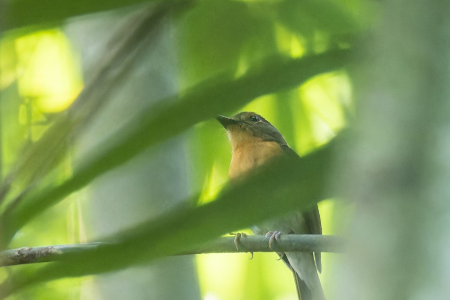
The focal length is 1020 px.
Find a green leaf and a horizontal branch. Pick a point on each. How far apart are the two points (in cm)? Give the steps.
Green leaf: pixel (176, 122), depth ≈ 53.6 cm
Horizontal branch: pixel (204, 249), depth ≈ 57.8 cm
Difference in the image plane ≈ 7.0 cm
Depth difference = 57.8 − 53.6 = 4.2 cm
Straight-line distance = √(difference in the image plane² + depth difference²) = √(7.0² + 4.2²) = 8.2 cm
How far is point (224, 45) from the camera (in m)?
0.666
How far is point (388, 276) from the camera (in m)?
0.428
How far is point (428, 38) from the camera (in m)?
0.432
